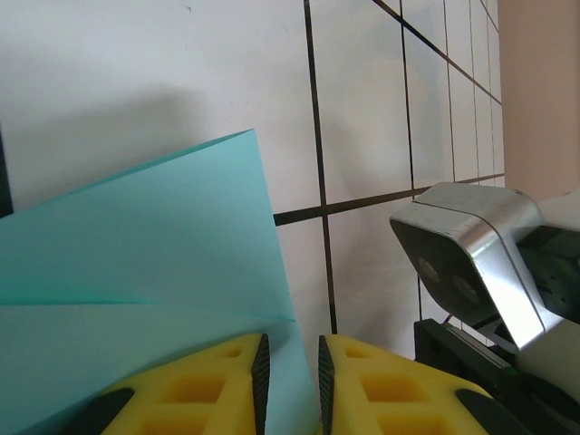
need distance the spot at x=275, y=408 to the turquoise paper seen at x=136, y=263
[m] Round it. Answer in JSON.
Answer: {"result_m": 0.06}
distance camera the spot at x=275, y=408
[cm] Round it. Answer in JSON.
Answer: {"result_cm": 10}
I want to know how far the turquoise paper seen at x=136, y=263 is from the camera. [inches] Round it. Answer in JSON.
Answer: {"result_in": 3}
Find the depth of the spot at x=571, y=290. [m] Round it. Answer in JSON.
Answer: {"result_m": 0.08}
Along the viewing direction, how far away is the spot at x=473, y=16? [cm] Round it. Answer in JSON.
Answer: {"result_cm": 37}
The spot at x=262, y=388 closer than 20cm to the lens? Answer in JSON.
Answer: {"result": true}
